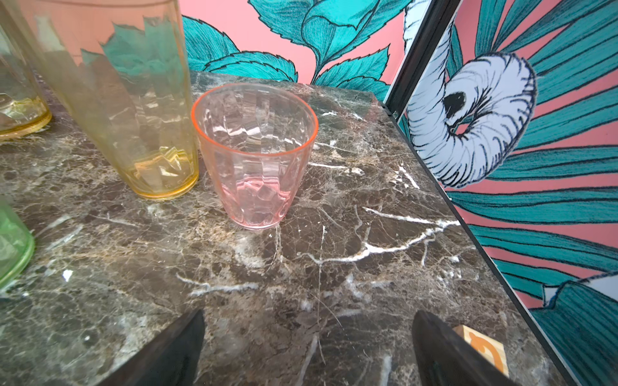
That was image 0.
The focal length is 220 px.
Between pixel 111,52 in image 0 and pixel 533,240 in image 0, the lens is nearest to pixel 111,52 in image 0.
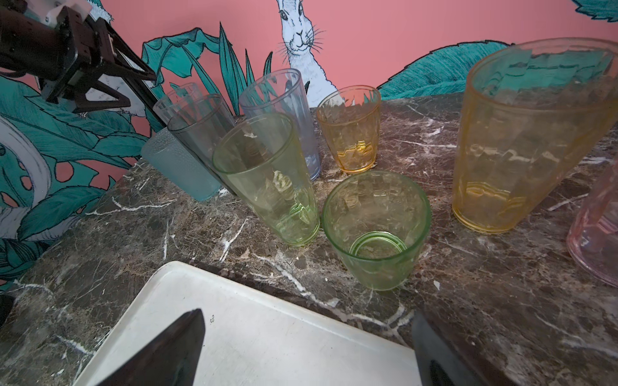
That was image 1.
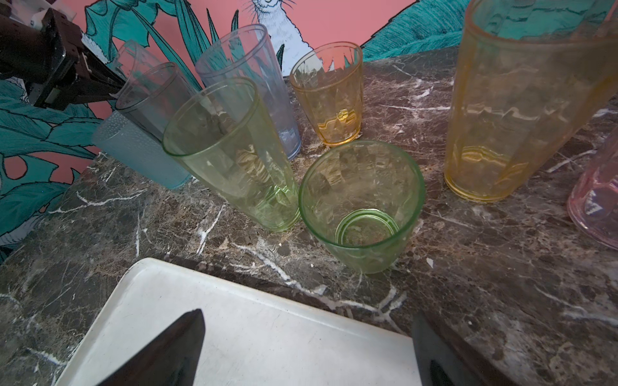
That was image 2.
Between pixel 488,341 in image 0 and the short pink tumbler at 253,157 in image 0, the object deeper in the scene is pixel 488,341 in image 0.
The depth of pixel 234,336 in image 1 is 24 cm.
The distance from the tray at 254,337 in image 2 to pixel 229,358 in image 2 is 3 cm.
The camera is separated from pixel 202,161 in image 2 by 15 cm.
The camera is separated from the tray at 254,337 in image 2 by 21 cm.
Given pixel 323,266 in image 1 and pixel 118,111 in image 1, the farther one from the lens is pixel 118,111 in image 1.
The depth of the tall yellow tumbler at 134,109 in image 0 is 14 cm.
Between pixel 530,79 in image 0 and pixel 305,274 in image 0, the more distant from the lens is pixel 530,79 in image 0.
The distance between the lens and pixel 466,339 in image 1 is 18 cm.
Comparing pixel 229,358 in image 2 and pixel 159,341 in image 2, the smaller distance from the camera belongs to pixel 159,341 in image 2.
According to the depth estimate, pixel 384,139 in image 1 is 36 cm from the camera.
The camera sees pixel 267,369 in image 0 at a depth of 14 cm.
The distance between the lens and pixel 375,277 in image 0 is 19 cm.
